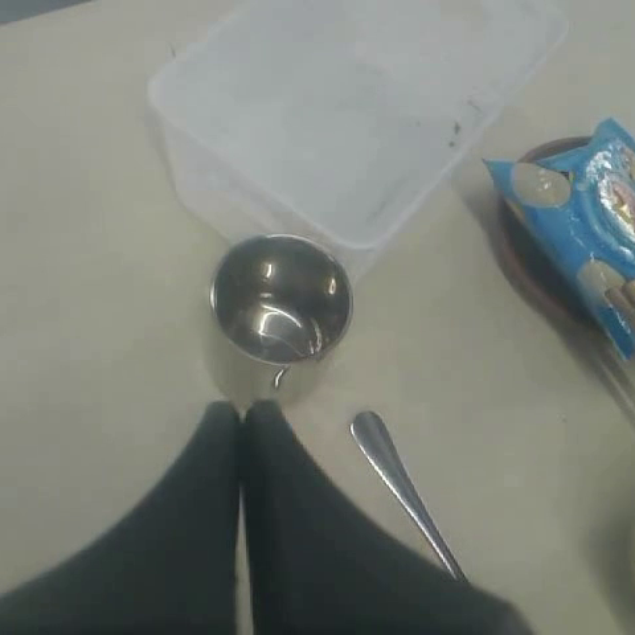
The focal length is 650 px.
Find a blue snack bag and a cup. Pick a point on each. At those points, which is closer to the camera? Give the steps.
Blue snack bag: at (595, 201), depth ≈ 36.9 cm
Cup: at (281, 294), depth ≈ 33.1 cm
Compare the depths: 33.1 < 36.9
Closer to the camera: cup
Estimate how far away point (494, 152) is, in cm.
45.5
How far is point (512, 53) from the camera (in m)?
0.415
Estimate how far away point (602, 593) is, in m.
0.330
